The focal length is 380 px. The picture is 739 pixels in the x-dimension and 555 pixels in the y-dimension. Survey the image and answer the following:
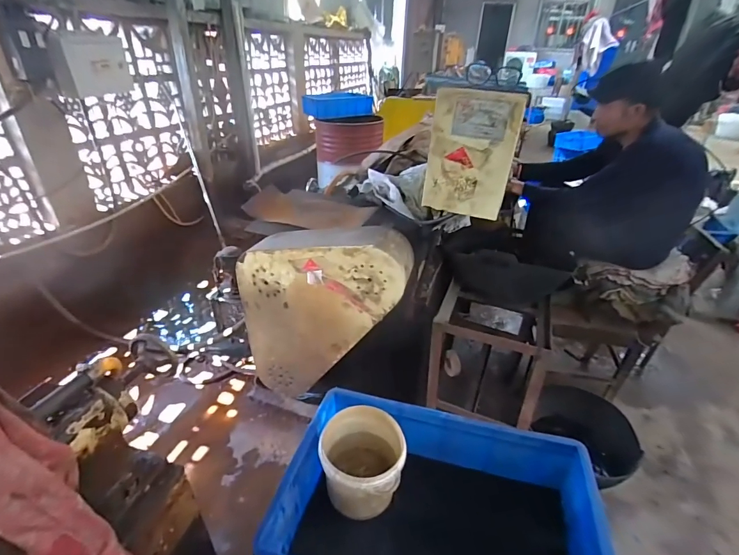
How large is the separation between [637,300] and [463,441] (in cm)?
105.4

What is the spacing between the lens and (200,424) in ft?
5.38

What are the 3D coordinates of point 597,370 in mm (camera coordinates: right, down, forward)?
(1155, 471, 1920)

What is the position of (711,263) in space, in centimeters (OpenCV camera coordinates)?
(126.6, -5.3, 140.0)

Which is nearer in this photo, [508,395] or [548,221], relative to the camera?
[548,221]

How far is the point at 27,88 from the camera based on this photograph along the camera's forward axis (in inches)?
77.98

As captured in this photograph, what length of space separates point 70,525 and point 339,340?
2.963 feet

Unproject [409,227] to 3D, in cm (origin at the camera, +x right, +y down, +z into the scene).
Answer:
(12.4, -15.4, 118.0)

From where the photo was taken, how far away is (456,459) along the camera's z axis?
31.60 inches

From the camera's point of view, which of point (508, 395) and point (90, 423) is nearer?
point (90, 423)

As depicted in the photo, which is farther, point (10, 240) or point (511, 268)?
point (10, 240)

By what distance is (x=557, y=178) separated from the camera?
71.87 inches

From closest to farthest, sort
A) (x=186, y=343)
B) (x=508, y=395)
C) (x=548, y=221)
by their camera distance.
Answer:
(x=548, y=221)
(x=508, y=395)
(x=186, y=343)

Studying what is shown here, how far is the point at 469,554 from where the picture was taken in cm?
84.3

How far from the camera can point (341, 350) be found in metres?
1.35

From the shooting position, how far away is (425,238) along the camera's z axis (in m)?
1.22

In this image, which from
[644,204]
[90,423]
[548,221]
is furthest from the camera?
[548,221]

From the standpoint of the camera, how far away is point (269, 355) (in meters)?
1.47

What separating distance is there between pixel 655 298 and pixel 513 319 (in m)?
0.99

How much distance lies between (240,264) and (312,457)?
0.78 metres

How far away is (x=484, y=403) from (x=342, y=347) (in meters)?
0.90

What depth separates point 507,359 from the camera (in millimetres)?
1719

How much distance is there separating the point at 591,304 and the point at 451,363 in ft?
2.47
